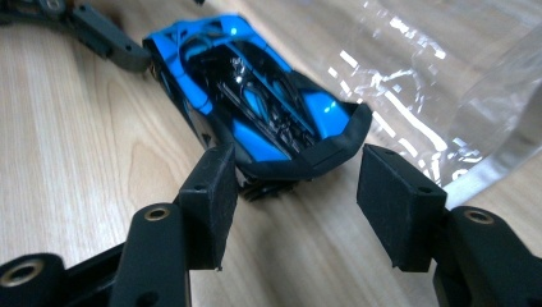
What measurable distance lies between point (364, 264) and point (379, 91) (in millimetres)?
112

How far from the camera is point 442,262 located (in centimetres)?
6.8

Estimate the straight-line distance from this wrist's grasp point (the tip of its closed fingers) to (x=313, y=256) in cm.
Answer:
3.9

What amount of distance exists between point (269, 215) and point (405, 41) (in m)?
0.177

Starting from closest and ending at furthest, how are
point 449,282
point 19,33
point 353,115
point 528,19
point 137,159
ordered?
point 449,282 → point 353,115 → point 137,159 → point 19,33 → point 528,19

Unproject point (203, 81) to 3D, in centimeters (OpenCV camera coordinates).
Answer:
(-3.2, -3.6, 13.5)

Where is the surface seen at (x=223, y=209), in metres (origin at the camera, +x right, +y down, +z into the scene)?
(-0.013, 0.016, 0.080)

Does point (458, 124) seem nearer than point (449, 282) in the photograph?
No

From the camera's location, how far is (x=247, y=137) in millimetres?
107

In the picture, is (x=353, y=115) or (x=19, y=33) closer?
(x=353, y=115)

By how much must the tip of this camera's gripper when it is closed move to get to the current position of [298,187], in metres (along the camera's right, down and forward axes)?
(0.005, 0.009, 0.028)

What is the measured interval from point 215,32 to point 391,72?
121mm

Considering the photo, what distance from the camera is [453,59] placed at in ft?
0.661

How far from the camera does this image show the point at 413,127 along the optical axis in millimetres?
164

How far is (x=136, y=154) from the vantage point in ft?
0.490

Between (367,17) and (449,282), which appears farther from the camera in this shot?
(367,17)

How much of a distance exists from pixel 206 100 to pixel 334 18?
0.522 feet

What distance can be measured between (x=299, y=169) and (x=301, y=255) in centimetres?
4.9

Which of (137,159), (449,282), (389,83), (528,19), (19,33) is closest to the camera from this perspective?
(449,282)

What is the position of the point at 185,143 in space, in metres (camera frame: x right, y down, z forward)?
(-0.046, -0.006, 0.154)

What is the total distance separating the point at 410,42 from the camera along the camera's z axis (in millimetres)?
212

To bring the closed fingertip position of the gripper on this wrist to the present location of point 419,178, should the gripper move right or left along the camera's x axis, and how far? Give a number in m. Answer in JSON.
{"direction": "right", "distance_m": 0.032}

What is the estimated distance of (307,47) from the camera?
0.206 m

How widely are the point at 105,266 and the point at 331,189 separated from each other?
10.4 cm

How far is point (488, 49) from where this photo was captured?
0.210 meters

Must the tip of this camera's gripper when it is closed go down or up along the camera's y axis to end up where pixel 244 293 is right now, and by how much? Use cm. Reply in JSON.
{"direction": "down", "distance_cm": 4.8}

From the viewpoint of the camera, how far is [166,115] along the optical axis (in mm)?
165
